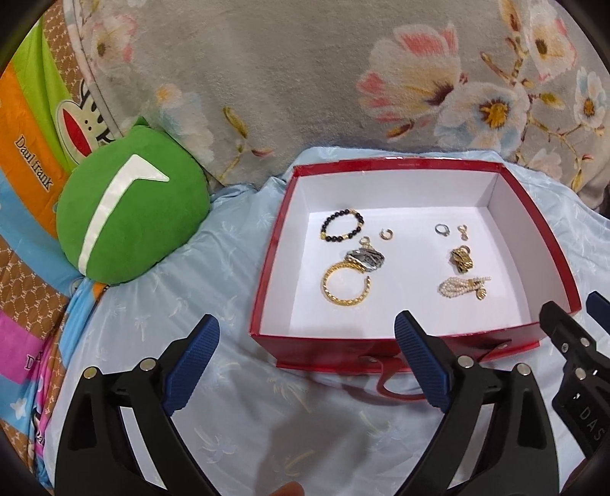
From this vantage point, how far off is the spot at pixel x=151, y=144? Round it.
14 in

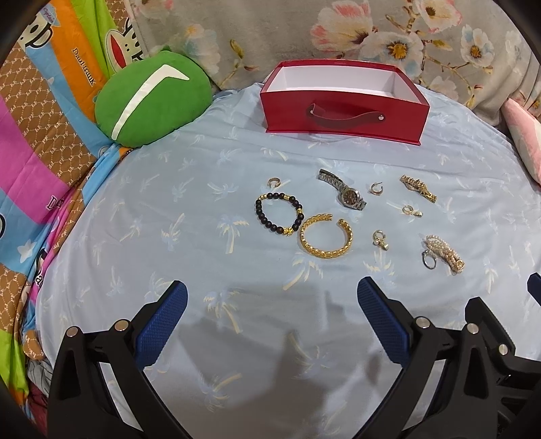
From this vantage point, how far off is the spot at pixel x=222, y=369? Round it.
6 in

